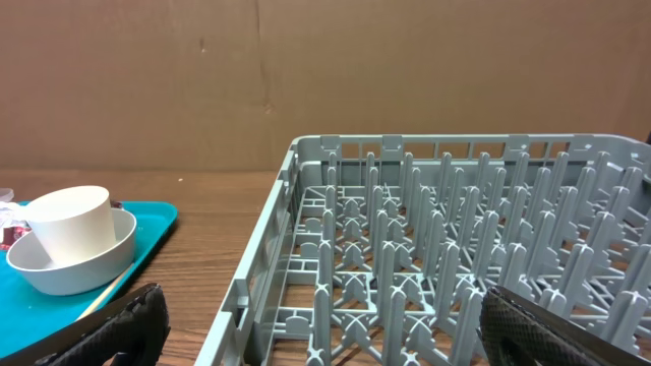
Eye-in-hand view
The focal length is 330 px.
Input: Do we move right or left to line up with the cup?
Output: Left, I think.
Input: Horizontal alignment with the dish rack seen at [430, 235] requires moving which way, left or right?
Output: Right.
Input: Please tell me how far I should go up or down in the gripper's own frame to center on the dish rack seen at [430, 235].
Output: Go 11.4 cm down.
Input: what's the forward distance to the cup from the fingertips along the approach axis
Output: I'd say 21.3 cm.
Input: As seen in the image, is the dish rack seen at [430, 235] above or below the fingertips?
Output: The dish rack seen at [430, 235] appears above the fingertips in the image.
